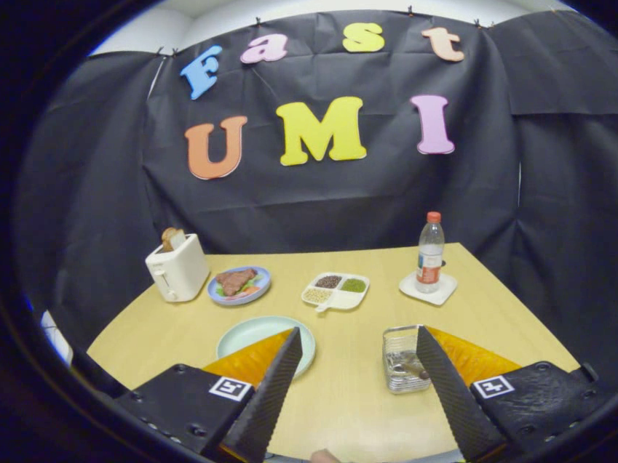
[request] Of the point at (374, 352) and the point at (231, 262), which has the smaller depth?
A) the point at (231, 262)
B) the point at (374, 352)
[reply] B
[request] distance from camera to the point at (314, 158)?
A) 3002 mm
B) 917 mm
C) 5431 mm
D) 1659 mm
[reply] B
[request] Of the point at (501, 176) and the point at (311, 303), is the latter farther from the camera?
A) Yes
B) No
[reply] B
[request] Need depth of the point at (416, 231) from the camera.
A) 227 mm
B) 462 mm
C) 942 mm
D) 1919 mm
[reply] C
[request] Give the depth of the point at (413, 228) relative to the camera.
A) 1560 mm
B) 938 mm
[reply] B
